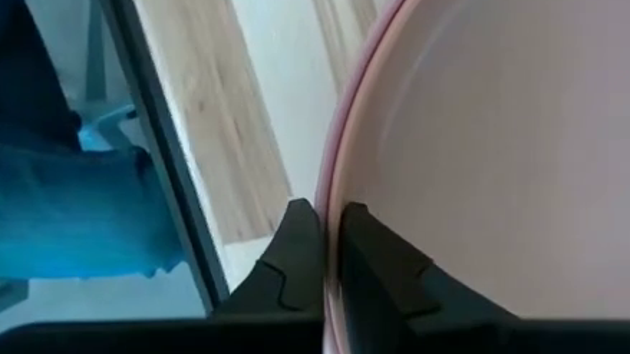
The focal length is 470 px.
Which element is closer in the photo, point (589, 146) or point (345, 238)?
point (345, 238)

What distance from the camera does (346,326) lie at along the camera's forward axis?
101mm

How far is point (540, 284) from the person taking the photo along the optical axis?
0.408 feet

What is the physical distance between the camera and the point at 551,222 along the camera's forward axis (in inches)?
4.79

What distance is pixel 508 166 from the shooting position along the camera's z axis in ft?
0.385

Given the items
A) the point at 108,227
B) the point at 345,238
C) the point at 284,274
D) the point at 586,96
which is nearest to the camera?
the point at 284,274

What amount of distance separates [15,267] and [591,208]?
0.547 metres

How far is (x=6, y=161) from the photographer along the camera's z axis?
453mm

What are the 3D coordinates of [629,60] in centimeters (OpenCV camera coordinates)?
(7.3, -2.7, 10.9)

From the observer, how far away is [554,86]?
11.2 centimetres

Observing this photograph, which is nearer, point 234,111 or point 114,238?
point 234,111

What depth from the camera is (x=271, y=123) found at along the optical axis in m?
0.205

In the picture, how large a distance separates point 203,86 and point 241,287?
0.162 m

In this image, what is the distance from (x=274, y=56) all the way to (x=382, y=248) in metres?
0.135

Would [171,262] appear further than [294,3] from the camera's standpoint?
Yes

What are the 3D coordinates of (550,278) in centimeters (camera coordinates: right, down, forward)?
(6.0, 2.6, 12.4)

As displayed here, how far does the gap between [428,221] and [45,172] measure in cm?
44.9

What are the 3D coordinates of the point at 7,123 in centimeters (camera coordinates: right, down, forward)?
(-33.0, -5.7, 47.9)

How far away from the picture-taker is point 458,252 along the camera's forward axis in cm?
12.1

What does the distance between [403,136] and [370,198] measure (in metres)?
0.017

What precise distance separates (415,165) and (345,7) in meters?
0.095

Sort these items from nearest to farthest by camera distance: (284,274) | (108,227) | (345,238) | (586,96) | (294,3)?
(284,274)
(345,238)
(586,96)
(294,3)
(108,227)

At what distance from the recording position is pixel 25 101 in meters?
0.539
